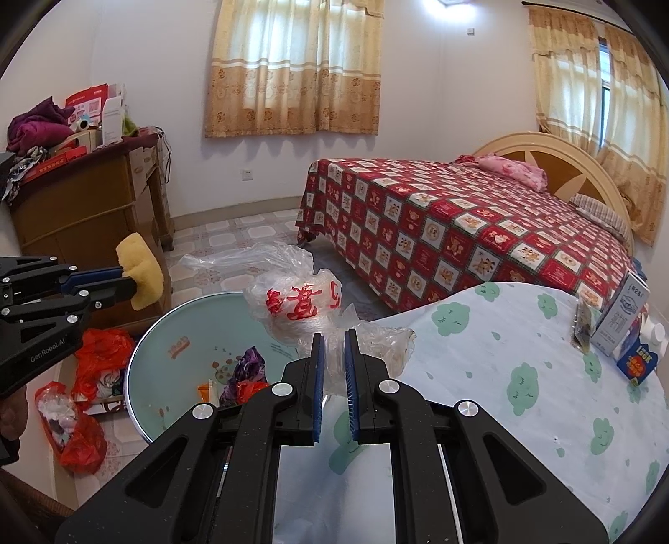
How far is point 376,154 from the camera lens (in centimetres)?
234.6

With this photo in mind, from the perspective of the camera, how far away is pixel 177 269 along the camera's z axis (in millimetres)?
1359

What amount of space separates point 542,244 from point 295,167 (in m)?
1.950

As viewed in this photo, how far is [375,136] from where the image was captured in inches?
87.50

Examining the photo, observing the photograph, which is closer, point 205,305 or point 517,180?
point 205,305

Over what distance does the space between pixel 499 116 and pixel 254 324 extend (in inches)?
113.05

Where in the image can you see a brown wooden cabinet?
(88,209)

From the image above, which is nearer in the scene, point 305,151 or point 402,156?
point 305,151

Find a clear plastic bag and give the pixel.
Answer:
[297, 301]

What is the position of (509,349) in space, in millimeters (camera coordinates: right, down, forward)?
(204, 86, 236)

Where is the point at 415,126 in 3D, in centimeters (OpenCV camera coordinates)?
(90.7, -158.9, 233.8)

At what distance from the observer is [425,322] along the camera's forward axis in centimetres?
26.2

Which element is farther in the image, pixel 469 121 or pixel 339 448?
pixel 469 121

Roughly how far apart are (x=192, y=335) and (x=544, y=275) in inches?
26.65

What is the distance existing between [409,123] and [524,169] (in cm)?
130.1

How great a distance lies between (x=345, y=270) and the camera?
1.446m

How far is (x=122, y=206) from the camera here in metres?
0.611

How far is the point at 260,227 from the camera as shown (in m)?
1.873

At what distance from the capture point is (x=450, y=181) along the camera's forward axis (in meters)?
1.075
